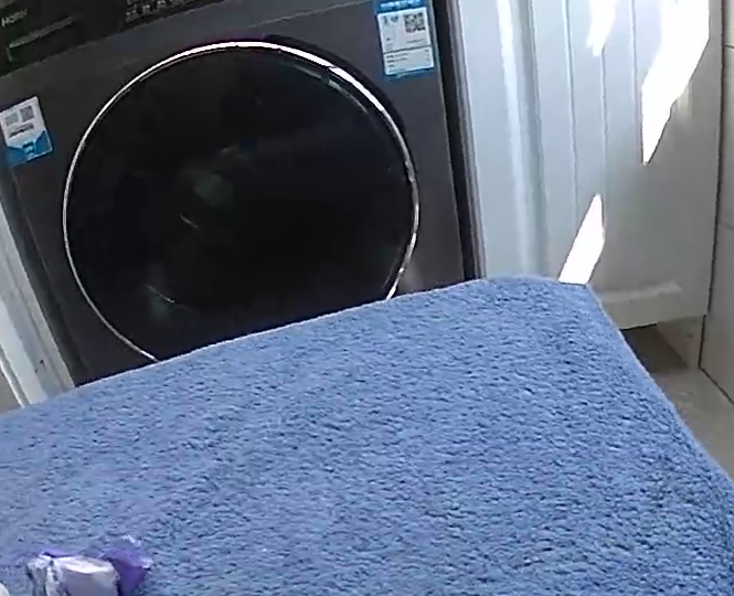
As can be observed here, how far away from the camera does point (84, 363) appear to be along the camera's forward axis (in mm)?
988

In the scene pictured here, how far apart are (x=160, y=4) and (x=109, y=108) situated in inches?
5.67

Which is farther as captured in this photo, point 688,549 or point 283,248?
point 283,248

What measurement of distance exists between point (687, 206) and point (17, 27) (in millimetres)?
1023

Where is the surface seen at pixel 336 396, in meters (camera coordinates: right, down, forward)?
(-0.019, 0.060, 0.414)

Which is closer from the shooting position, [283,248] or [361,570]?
[361,570]

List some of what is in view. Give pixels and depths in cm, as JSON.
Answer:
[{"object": "crumpled purple wrapper", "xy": [87, 581], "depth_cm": 28.6}, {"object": "dark washing machine", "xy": [234, 176], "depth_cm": 86.9}, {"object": "blue towel-covered table", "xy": [482, 507], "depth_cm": 30.9}]

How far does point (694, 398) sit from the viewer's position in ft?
3.530

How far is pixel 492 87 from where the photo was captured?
902 millimetres

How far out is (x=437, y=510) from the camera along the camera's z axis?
12.34 inches

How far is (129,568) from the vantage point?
29.1 centimetres

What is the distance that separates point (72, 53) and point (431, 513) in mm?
768

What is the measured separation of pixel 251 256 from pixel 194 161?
154mm

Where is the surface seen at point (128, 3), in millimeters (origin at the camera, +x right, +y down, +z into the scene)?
(-308, -389, 774)

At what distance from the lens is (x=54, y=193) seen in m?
0.861

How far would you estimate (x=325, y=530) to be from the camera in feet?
1.046

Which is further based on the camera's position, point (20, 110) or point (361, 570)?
point (20, 110)

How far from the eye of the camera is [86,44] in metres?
0.785
